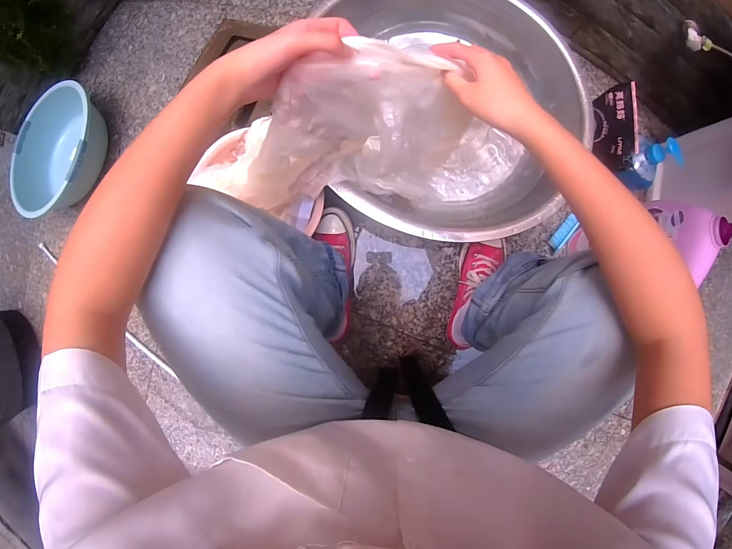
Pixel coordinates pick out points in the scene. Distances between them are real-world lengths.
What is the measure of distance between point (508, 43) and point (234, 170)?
0.598 m

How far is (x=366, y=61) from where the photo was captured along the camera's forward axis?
26.0 cm

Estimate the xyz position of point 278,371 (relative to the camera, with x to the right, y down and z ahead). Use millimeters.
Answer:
(-80, 90, 304)

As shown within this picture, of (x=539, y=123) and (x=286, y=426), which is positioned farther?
(x=286, y=426)

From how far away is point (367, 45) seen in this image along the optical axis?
0.257 meters

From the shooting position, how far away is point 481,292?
0.549 m

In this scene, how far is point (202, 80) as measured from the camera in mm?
209

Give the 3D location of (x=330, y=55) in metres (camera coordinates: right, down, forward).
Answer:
(-0.028, -0.178, 0.240)

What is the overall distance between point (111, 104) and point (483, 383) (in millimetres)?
1073

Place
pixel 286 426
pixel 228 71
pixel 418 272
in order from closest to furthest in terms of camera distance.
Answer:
1. pixel 228 71
2. pixel 286 426
3. pixel 418 272

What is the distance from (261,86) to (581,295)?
34.5 cm

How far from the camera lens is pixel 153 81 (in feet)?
2.195

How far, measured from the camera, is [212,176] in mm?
519

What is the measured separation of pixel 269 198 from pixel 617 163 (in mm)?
611

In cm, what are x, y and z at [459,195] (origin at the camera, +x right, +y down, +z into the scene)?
(16.5, -13.9, 58.4)

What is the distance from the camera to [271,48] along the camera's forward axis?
0.695 ft

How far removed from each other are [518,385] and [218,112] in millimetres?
375

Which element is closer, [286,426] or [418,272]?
[286,426]

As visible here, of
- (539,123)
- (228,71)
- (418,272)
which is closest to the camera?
(228,71)

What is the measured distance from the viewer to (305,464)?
8.30 inches

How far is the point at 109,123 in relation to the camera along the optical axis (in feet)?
2.148

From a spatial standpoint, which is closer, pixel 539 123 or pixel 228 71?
pixel 228 71

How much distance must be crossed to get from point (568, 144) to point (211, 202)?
1.016 feet
